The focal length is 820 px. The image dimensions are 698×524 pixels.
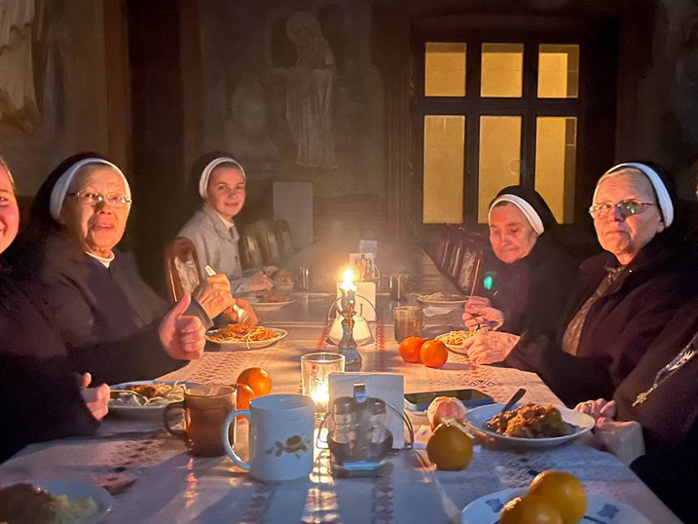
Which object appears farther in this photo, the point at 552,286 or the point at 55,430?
the point at 552,286

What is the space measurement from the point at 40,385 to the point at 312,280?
115 inches

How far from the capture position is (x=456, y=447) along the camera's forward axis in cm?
152

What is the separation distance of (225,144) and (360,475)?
238 inches

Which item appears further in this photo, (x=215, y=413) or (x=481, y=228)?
(x=481, y=228)

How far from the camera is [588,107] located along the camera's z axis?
772 cm

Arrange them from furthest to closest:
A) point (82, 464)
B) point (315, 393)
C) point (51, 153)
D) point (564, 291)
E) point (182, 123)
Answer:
1. point (182, 123)
2. point (51, 153)
3. point (564, 291)
4. point (315, 393)
5. point (82, 464)

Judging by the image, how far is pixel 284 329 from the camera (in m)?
3.19

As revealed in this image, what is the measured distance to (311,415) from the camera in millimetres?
1457

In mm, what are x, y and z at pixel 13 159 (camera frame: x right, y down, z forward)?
(-1708, -522, 4257)

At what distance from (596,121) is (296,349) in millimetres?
5709

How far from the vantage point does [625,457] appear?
5.55 ft

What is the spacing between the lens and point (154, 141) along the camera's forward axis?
681 cm

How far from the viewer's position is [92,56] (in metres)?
5.76

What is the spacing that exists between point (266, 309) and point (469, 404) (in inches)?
70.7

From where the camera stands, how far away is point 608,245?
285 cm

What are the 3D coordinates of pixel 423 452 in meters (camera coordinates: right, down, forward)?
(0.15, 0.38, 1.64)

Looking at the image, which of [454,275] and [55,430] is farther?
[454,275]

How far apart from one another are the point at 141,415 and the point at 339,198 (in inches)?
219

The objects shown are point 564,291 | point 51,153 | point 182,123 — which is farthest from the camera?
point 182,123

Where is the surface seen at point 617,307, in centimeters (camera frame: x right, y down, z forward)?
(92, 15, 275)

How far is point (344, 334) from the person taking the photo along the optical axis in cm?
256

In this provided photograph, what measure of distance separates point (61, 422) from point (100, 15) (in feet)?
15.9
